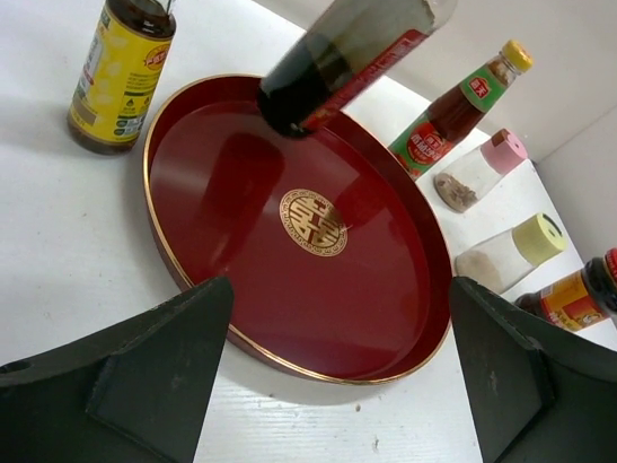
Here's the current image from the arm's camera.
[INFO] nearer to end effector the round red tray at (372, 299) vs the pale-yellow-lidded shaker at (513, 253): round red tray
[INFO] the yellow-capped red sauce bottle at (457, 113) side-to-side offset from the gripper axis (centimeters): right 11.3
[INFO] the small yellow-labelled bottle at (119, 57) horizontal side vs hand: left
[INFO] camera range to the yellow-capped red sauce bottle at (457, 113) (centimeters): 45.4
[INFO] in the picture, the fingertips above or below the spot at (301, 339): above
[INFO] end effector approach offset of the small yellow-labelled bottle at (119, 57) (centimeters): 15.5
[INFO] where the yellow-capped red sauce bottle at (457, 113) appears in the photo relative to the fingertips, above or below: above
